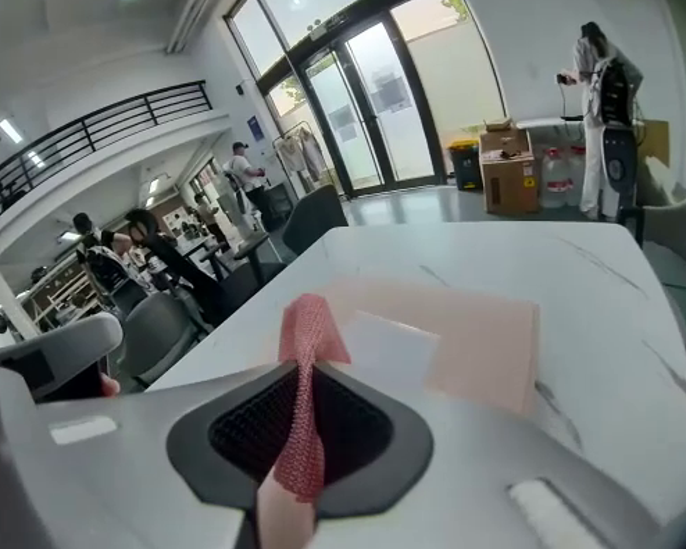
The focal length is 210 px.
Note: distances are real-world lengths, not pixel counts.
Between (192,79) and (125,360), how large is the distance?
508.4 centimetres

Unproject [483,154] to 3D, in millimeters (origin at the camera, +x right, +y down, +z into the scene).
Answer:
(1344, -1068, 1650)

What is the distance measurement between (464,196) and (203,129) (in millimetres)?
4395

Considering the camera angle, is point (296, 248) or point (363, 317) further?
point (296, 248)

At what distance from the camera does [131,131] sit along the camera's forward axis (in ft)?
6.61

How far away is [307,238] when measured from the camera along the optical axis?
1082 millimetres

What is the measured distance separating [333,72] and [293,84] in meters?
0.75

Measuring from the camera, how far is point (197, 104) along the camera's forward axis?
9.156 ft

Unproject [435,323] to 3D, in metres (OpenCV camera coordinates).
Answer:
(0.115, 0.060, 0.256)

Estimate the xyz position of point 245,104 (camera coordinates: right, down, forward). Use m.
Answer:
(-1.632, -2.993, 2.799)

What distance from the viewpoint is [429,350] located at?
230 mm

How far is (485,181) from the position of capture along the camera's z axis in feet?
5.23

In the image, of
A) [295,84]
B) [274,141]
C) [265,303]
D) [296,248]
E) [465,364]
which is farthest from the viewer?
[274,141]

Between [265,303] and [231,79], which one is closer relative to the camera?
[265,303]

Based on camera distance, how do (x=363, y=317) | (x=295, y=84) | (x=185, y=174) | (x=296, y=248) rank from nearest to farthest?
(x=363, y=317) → (x=296, y=248) → (x=295, y=84) → (x=185, y=174)

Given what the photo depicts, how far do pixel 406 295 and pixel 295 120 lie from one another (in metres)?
3.79

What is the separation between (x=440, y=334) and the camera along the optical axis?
0.24 metres

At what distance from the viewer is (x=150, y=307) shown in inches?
26.36

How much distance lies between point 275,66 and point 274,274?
353.7 cm

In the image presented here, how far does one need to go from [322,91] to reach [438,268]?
339.2 cm

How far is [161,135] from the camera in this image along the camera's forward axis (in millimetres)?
2339

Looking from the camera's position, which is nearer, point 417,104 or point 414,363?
point 414,363

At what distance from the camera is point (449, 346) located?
225 millimetres
